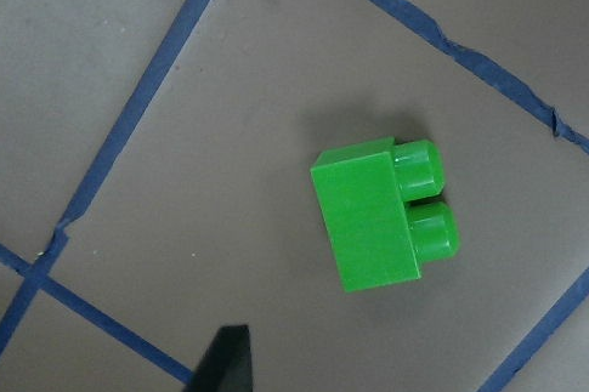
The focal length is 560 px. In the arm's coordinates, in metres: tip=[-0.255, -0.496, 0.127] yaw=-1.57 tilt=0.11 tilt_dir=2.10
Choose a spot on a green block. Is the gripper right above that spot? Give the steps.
Green block: at (368, 182)
Going straight down, the gripper lands at: (424, 221)
Error right in the image ≈ -0.024 m
Error up in the image ≈ 0.020 m
Image right, in the arm's axes = (cos(yaw), sin(yaw)) = (cos(-1.57), sin(-1.57)) = (0.001, -1.000)
Image up, in the arm's axes = (-sin(yaw), cos(yaw)) = (1.000, 0.001)
Move = error right × image right + error up × image up = -0.024 × (0.001, -1.000) + 0.020 × (1.000, 0.001) = (0.020, 0.024) m
Target = tip + move = (-0.255, -0.496) + (0.020, 0.024) = (-0.235, -0.472) m
Distance to move = √(0.020² + 0.024²) = 0.031 m
Lined up (within 0.02 m)? 0.031 ≥ 0.02, so no
